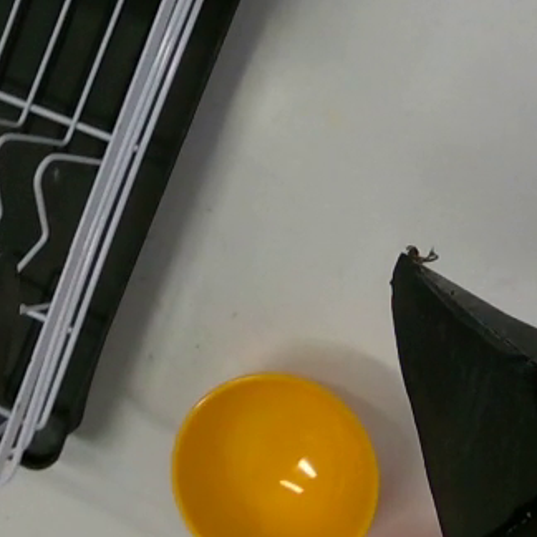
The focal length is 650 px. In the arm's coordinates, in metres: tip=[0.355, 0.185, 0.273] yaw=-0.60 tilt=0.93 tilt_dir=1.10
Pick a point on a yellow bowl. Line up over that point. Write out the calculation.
Yellow bowl: pixel (272, 461)
Where the gripper would land: (294, 238)
Error right in the picture ~ -0.011 m
Error up in the picture ~ -0.130 m
Picture right, in the arm's axes = (cos(yaw), sin(yaw)) = (cos(-0.60), sin(-0.60)) = (0.825, -0.565)
Picture up, in the arm's axes = (-sin(yaw), cos(yaw)) = (0.565, 0.825)
Move = error right * picture right + error up * picture up = -0.011 * (0.825, -0.565) + (-0.130) * (0.565, 0.825) = (-0.083, -0.101) m
Target = tip + move = (0.355, 0.185) + (-0.083, -0.101) = (0.272, 0.084) m
Distance to move = sqrt((-0.083)**2 + (-0.101)**2) = 0.131 m
Already lined up (within 0.02 m)? 0.131 >= 0.02, so no
